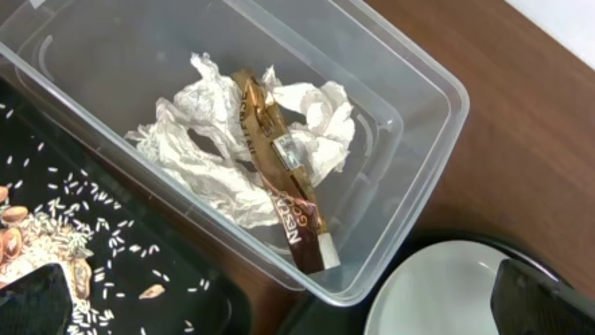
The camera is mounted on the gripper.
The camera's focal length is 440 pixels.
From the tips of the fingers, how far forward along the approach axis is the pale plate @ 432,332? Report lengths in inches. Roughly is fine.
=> Still 7 inches.
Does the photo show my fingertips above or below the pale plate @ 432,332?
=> In the photo, the fingertips are above the pale plate @ 432,332.
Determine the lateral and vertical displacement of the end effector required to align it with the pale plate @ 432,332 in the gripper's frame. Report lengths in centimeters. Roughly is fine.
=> It's 13 centimeters to the right and 24 centimeters down.
